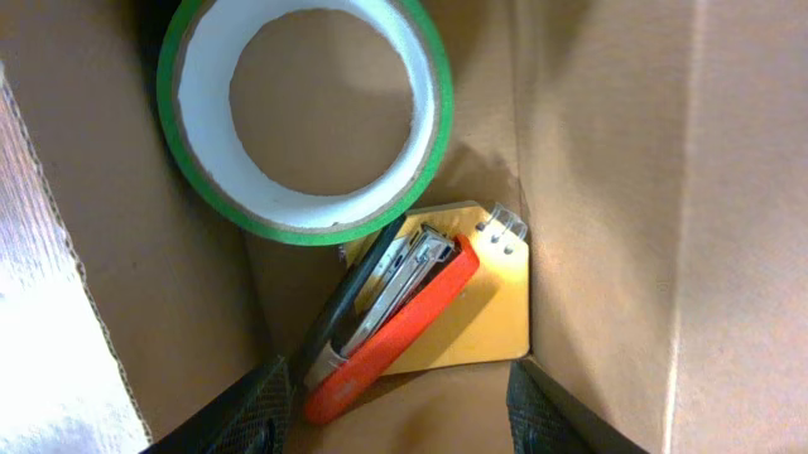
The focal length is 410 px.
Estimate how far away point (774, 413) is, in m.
0.113
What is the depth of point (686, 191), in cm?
9.3
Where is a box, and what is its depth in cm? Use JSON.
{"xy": [629, 133], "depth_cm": 11.0}
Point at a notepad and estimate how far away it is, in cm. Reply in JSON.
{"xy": [477, 333], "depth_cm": 19.3}
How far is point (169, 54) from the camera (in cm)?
11.7
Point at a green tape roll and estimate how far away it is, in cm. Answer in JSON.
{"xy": [296, 218], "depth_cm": 14.2}
